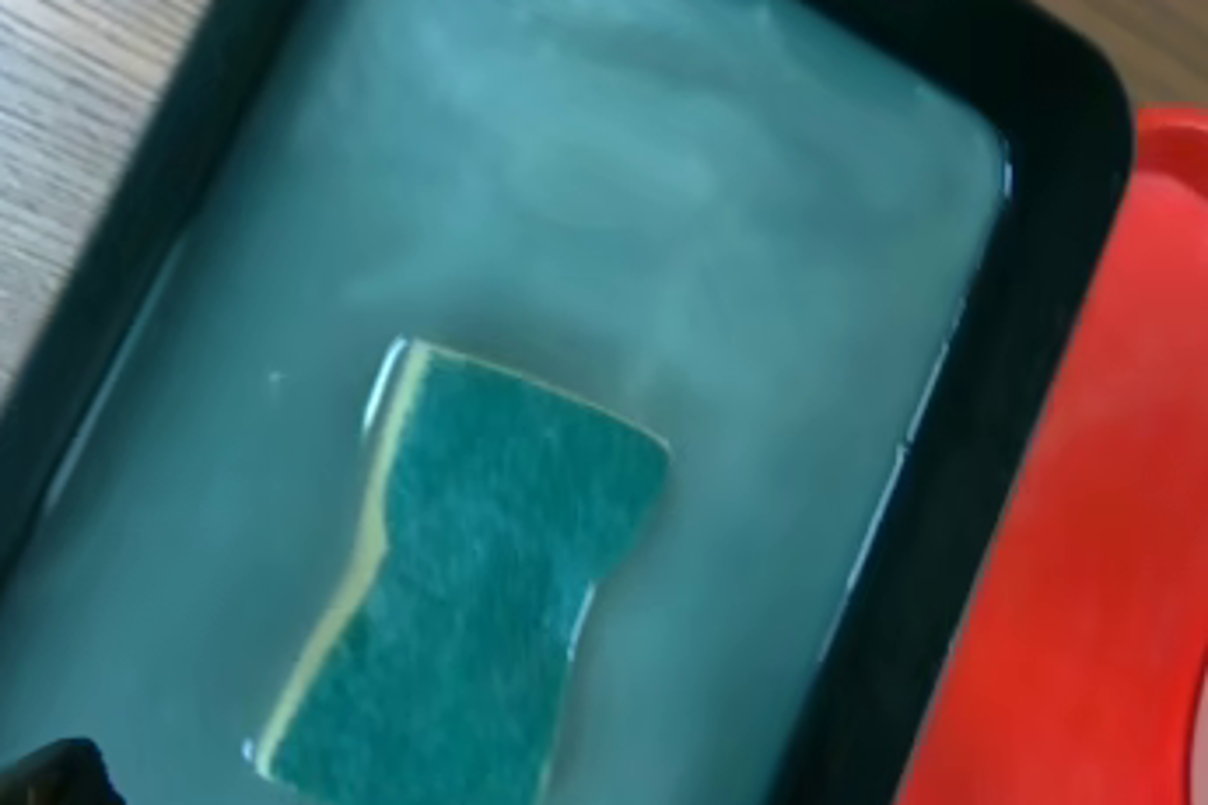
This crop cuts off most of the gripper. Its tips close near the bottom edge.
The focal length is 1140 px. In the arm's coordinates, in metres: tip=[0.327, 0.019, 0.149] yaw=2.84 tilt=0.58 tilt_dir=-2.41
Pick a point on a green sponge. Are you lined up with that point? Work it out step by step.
Green sponge: pixel (516, 481)
Where the gripper would land: (466, 593)
Error right in the picture ~ 0.009 m
Error up in the picture ~ 0.023 m
Picture right, in the arm's axes = (cos(yaw), sin(yaw)) = (cos(2.84), sin(2.84)) = (-0.955, 0.297)
Picture up, in the arm's axes = (-sin(yaw), cos(yaw)) = (-0.297, -0.955)
Move = error right * picture right + error up * picture up = 0.009 * (-0.955, 0.297) + 0.023 * (-0.297, -0.955) = (-0.015, -0.019) m
Target = tip + move = (0.327, 0.019) + (-0.015, -0.019) = (0.312, 0.000) m
Distance to move = sqrt((-0.015)**2 + (-0.019)**2) = 0.024 m
Lined up (within 0.02 m)? 0.024 >= 0.02, so no
